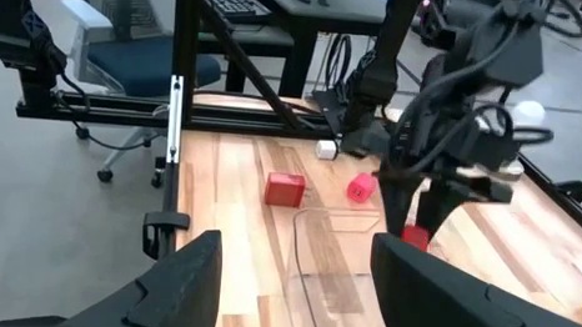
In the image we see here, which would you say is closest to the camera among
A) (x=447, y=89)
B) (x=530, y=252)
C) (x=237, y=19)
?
(x=447, y=89)

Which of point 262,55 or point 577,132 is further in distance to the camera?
point 577,132

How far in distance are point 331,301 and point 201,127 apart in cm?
42.8

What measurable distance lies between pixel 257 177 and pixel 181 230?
7.22 inches

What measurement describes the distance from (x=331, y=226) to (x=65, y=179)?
169.8 cm

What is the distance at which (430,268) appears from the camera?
8.3 centimetres

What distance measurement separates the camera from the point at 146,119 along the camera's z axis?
75.6cm

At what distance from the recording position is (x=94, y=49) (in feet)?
5.671

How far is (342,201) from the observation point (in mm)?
687

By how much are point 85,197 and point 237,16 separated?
1177mm

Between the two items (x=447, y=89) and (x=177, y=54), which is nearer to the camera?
(x=447, y=89)

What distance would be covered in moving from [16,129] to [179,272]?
253.8 centimetres

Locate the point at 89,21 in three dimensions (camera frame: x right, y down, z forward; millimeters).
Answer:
(-800, -562, 1564)

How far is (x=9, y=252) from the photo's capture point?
1.465 m

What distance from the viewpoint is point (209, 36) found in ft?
2.836

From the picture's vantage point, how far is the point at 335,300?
1.678ft

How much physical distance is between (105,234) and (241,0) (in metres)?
1.092

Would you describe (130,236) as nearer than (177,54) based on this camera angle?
No

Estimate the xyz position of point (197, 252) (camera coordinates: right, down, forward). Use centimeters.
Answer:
(-2.1, 2.0, 8.8)

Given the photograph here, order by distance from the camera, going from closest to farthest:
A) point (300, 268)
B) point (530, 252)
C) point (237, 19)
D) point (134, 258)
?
point (300, 268) → point (530, 252) → point (237, 19) → point (134, 258)

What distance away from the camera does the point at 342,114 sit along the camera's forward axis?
0.899 metres

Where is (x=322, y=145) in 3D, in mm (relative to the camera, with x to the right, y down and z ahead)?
(59, -34, 784)

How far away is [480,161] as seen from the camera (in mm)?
400
